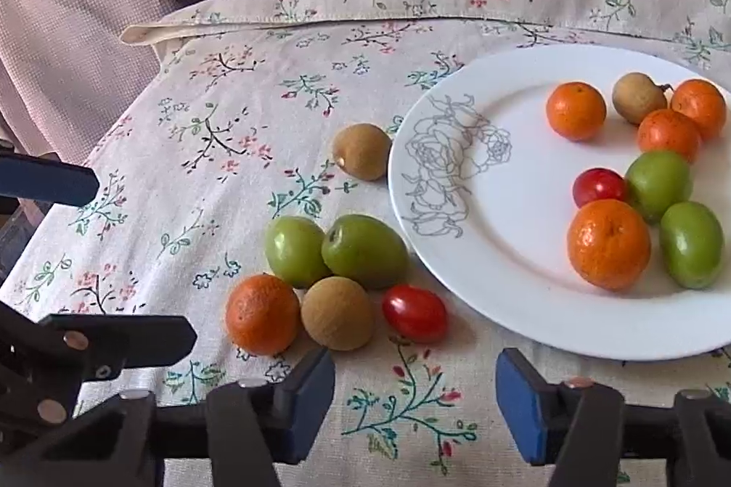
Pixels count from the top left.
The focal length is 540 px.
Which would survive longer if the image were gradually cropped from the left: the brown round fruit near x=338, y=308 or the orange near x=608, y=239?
the orange
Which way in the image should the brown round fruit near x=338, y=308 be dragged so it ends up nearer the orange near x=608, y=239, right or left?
right
